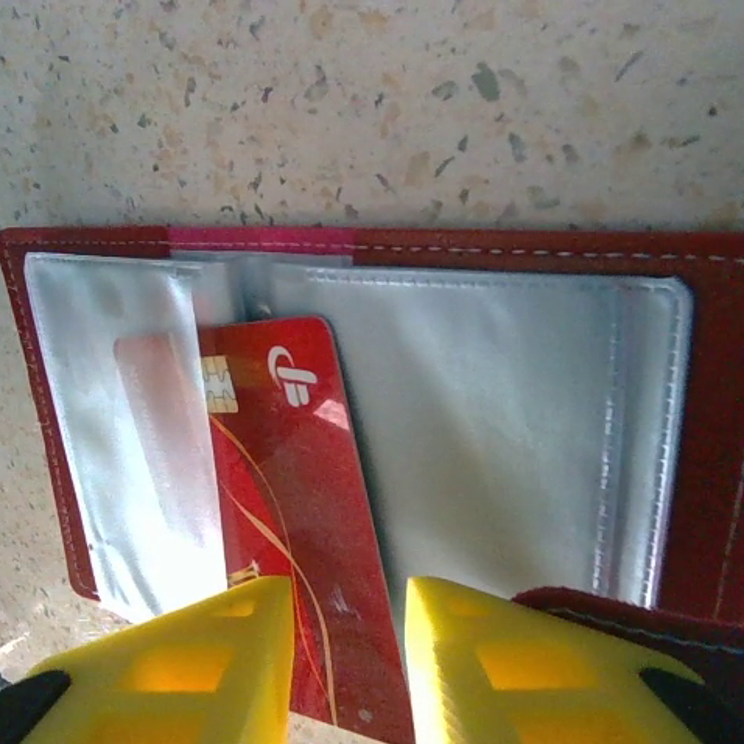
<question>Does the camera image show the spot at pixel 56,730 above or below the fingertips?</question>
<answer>In the camera image, the spot at pixel 56,730 is below the fingertips.</answer>
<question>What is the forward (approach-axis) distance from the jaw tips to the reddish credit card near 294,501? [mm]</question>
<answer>I'd say 24 mm.</answer>
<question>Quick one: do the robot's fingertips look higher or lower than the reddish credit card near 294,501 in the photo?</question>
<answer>In the photo, the robot's fingertips appear lower than the reddish credit card near 294,501.</answer>
